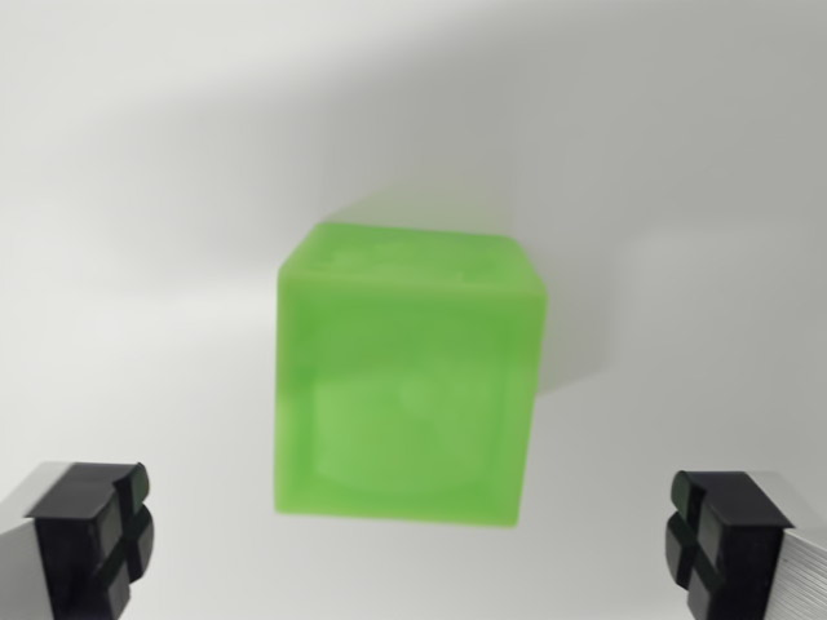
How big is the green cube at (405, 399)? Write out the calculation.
Actual size ≈ 7.0 cm
Opposite edges: (398, 517), (416, 230)
Size in pixels = √((416 - 398)² + (517 - 230)²) = 288 px
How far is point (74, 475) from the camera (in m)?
0.099
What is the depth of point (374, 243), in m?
0.153
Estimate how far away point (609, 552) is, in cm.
20.0
